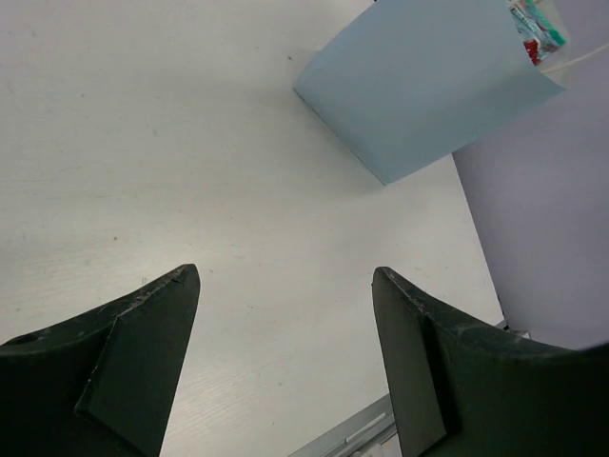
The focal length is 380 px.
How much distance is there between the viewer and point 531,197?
0.719 metres

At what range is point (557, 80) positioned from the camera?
0.406 metres

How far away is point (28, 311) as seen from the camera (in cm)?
27.8

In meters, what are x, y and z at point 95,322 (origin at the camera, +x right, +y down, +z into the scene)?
(-0.048, 0.021, 0.087)

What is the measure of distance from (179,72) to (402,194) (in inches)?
15.24

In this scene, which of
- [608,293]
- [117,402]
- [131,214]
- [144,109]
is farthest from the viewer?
[608,293]

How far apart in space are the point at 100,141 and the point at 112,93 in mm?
54

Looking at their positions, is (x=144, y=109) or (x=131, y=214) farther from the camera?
(x=144, y=109)

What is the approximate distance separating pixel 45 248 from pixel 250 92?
0.295m

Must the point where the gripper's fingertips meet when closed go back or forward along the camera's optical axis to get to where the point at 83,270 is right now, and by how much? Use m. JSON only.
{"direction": "forward", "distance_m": 0.158}

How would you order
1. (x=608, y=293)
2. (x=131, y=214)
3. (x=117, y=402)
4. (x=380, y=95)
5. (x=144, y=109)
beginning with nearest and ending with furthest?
(x=117, y=402), (x=131, y=214), (x=144, y=109), (x=380, y=95), (x=608, y=293)

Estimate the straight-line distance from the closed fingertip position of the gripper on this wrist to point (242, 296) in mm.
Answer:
252

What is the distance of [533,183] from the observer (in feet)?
2.345

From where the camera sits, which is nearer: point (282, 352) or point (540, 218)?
point (282, 352)

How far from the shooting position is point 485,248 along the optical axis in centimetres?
79.4

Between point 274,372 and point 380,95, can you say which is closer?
point 274,372

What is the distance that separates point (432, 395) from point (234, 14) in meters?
0.531

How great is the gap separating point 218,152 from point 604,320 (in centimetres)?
72.5

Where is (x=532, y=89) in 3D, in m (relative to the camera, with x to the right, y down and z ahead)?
(0.242, -0.147, 0.380)

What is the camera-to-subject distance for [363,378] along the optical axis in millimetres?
462

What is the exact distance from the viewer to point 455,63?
39.7cm

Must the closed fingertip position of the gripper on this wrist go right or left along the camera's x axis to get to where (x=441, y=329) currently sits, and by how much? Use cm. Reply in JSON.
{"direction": "right", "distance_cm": 3.7}

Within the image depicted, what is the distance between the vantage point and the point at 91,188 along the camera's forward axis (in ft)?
1.073

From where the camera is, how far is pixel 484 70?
0.387m

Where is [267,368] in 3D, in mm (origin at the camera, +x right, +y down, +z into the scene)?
(-31, 142, 387)

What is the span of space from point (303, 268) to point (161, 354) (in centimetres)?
34.3

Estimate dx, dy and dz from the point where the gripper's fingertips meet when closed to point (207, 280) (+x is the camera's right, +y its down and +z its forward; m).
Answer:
(-0.084, 0.031, 0.223)
